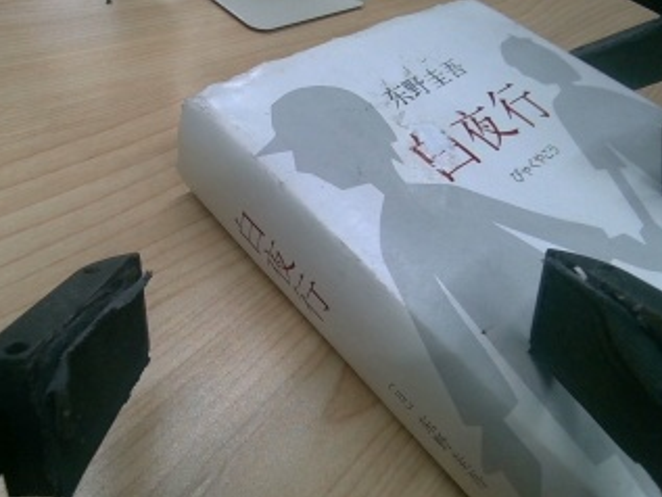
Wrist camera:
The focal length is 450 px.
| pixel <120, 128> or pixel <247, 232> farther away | Pixel <120, 128> |
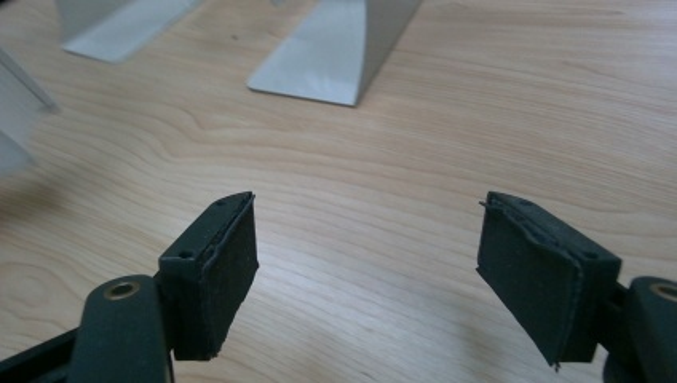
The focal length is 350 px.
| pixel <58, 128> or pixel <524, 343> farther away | Pixel <58, 128> |
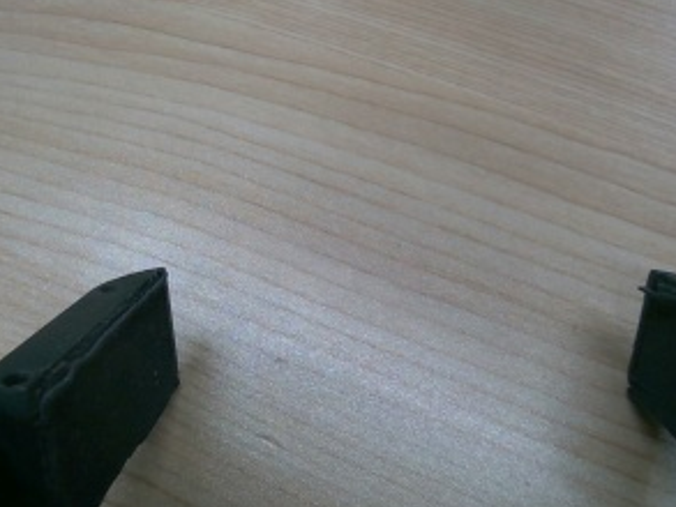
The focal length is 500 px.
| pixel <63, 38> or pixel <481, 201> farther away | Pixel <63, 38> |
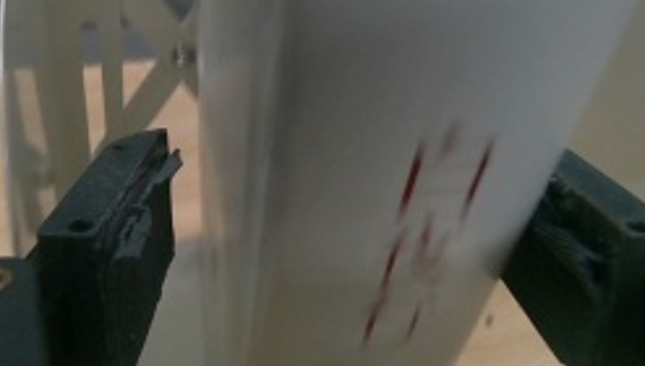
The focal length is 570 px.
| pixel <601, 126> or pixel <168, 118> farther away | Pixel <168, 118> |
